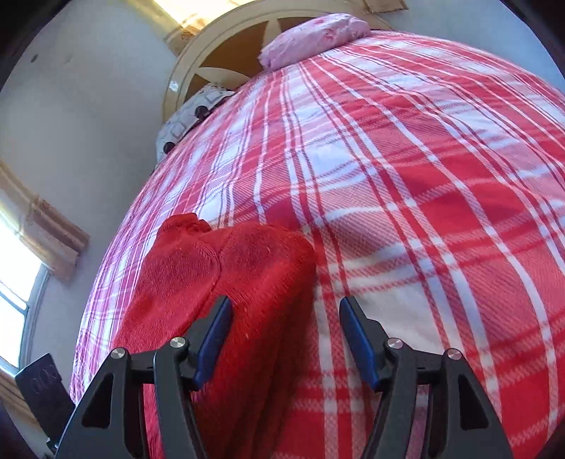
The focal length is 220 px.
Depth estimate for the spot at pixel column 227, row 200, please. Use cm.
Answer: ~25.5 cm.
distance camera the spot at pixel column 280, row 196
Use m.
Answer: ~0.203 m.
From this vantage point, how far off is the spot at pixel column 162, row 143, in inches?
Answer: ~38.8 in.
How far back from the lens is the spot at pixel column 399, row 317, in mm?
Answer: ~100 mm.
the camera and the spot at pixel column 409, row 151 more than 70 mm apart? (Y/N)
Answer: Y.
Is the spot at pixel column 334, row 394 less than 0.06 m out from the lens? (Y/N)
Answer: N.
